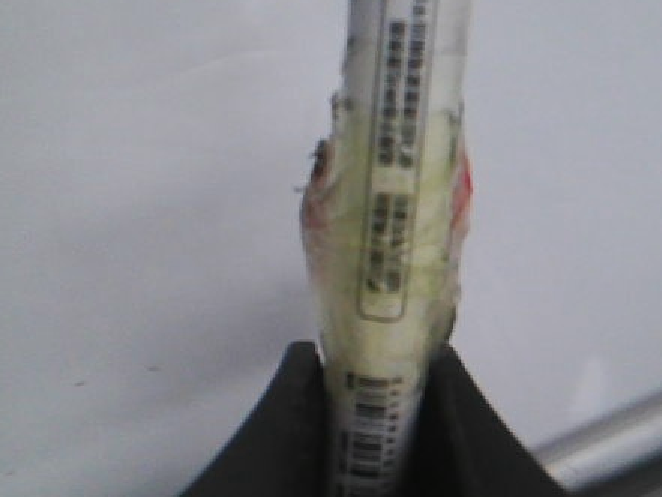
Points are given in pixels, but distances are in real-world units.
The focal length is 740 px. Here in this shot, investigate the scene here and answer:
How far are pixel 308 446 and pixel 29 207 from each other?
0.409 ft

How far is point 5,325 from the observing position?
0.633 ft

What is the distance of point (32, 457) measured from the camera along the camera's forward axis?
0.206m

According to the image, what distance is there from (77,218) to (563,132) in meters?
0.138

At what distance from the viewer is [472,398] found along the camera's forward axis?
0.317ft

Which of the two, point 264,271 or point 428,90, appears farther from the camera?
point 264,271

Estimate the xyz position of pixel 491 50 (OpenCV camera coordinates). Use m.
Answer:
(0.045, -0.056, 0.203)

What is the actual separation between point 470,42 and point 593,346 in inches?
4.33

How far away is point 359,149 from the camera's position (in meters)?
0.085

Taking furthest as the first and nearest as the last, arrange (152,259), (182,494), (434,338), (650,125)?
(650,125), (152,259), (434,338), (182,494)

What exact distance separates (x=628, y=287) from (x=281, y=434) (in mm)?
184

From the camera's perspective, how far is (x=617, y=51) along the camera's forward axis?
21.3 centimetres

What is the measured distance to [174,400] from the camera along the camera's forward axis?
0.210m

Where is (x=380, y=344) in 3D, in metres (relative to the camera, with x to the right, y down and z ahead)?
(0.006, 0.012, 0.092)

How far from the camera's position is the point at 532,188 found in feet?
0.720

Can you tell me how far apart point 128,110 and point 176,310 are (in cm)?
5.4

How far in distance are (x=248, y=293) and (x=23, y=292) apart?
0.182 ft

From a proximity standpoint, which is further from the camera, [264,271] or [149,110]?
[264,271]

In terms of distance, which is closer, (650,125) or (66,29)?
(66,29)

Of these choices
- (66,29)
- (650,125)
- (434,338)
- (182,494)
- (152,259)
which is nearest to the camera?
(182,494)

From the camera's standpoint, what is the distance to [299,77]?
0.191 metres

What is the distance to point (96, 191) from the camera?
7.39 inches

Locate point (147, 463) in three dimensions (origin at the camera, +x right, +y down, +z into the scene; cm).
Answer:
(-5.0, 5.9, 21.4)
